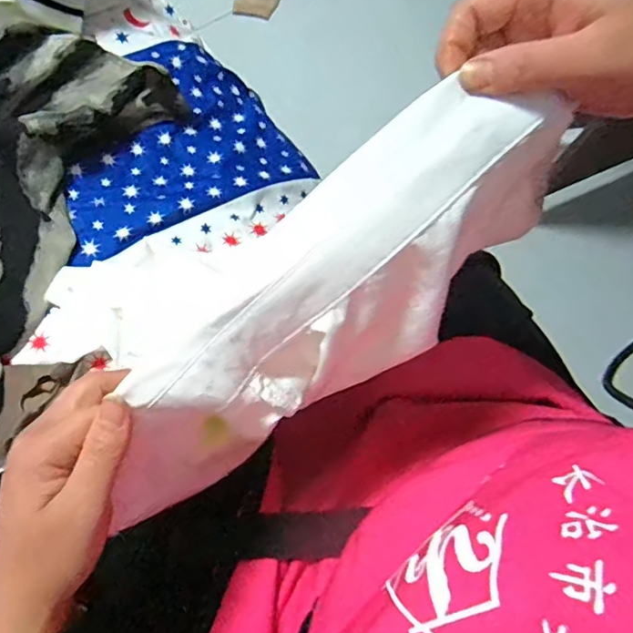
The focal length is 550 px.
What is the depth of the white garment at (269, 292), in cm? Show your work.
Opposite edges: (26, 364), (554, 97)
Physical size ≈ 29.2 cm
Apparent size = √((554 − 26)² + (364 − 97)²) = 592 px
Distance from the camera = focal length × physical size ÷ apparent size = 550 × 29.2 ÷ 592 = 27.1 cm
